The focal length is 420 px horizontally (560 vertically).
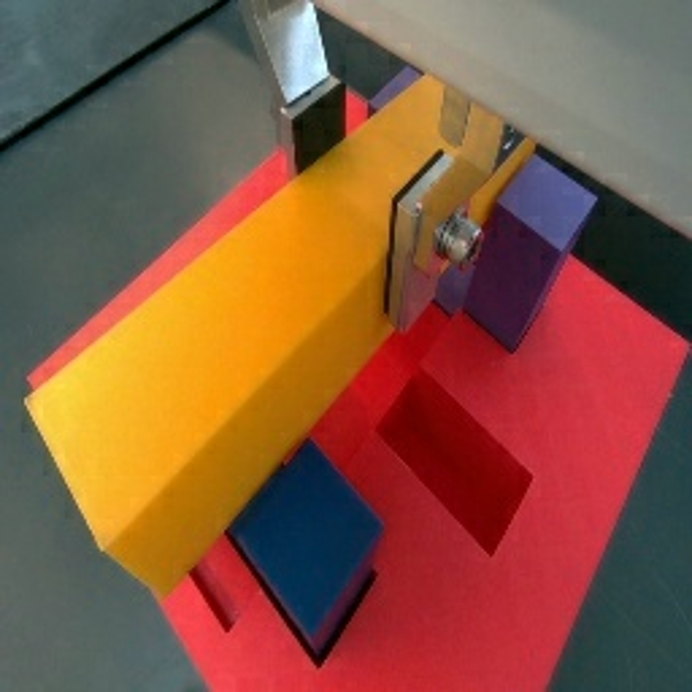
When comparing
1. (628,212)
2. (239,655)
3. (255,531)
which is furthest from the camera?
(628,212)

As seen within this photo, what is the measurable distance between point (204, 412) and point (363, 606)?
0.327ft

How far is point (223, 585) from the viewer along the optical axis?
17.2 centimetres

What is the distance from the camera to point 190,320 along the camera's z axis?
4.14 inches

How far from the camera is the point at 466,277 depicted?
23.6 cm

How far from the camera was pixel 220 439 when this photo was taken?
0.095m

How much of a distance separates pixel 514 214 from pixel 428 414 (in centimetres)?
8.7

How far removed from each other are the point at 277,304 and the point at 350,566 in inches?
2.22

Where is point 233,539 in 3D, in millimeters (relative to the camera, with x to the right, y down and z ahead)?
(-46, 63, 184)

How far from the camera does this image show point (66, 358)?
0.204m

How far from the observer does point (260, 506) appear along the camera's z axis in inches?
4.76

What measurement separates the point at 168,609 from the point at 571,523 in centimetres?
16.2

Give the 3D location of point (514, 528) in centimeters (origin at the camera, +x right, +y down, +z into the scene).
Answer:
(7.2, 5.6, 17.1)

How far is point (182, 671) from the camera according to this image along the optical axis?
19.9 centimetres

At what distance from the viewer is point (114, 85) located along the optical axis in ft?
1.248

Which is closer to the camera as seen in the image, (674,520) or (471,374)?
(471,374)

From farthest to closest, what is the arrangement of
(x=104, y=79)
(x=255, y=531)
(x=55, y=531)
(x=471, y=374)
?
(x=104, y=79) > (x=55, y=531) > (x=471, y=374) > (x=255, y=531)

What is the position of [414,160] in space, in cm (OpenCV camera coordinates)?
(2.5, -4.6, 13.9)

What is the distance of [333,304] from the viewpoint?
0.366ft

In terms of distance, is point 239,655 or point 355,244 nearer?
point 355,244

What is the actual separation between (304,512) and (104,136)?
13.48 inches

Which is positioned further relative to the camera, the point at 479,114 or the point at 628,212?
the point at 628,212

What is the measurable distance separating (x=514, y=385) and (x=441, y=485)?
5.5 centimetres
